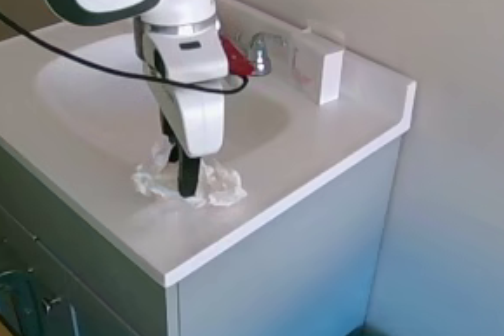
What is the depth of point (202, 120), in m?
0.682
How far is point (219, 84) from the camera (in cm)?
68.4
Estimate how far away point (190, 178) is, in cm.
78.1
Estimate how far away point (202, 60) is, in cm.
67.1
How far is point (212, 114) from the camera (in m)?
0.683
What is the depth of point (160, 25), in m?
0.685
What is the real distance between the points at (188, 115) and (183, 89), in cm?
2.6
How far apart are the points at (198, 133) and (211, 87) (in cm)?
4.7
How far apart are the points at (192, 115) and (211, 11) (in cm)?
11.3
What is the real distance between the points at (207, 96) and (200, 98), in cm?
0.7
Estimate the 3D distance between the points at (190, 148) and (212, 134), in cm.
2.7
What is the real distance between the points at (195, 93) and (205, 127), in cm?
3.7
